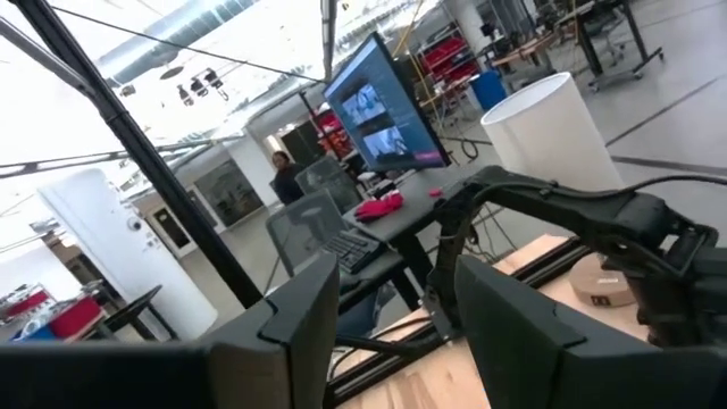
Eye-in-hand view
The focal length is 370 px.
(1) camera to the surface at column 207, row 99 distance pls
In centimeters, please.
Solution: 496.3 centimeters.
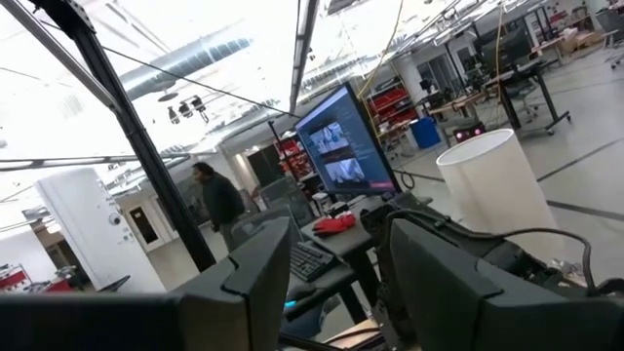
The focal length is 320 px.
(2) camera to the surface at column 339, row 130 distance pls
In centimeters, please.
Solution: 122.7 centimeters.
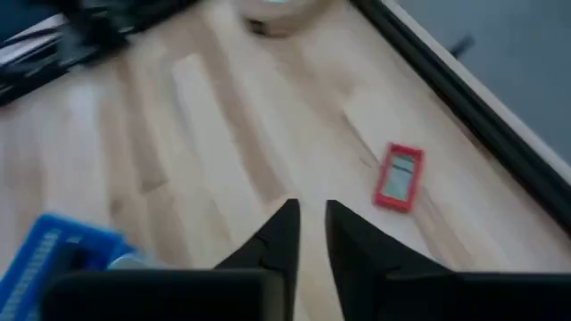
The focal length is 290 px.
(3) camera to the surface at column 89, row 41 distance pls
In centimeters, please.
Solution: 46.1 centimeters.
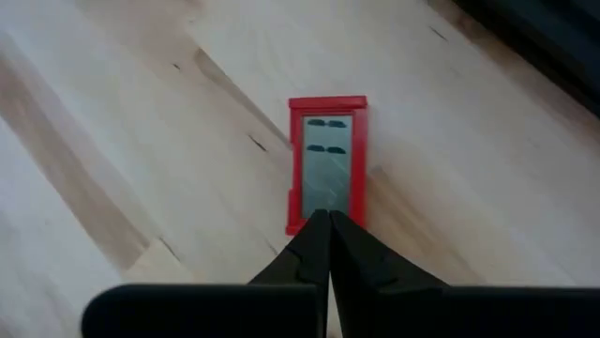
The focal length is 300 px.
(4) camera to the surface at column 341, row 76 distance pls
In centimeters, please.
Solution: 14.5 centimeters.
